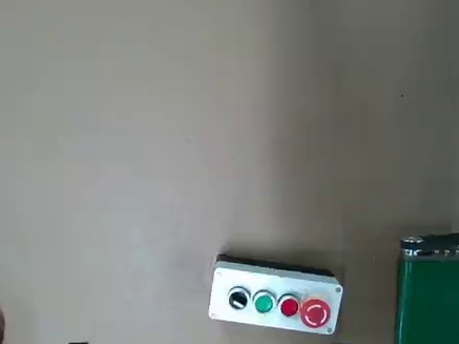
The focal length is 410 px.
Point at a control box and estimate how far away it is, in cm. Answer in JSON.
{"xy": [262, 294], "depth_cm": 52.6}
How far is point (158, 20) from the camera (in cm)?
53.6
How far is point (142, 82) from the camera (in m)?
0.55
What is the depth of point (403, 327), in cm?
54.5
